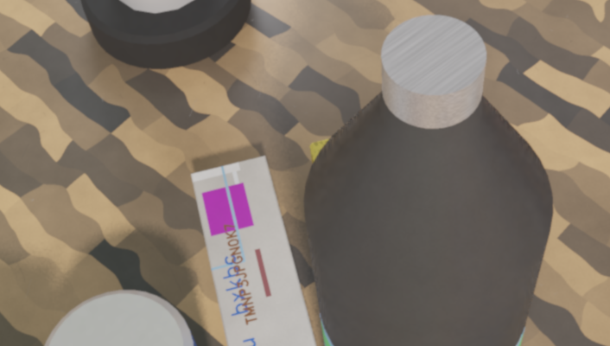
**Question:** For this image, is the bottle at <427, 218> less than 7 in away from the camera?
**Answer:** no

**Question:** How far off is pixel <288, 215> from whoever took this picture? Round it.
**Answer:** roughly 24 in

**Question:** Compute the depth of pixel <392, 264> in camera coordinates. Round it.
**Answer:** roughly 12 in

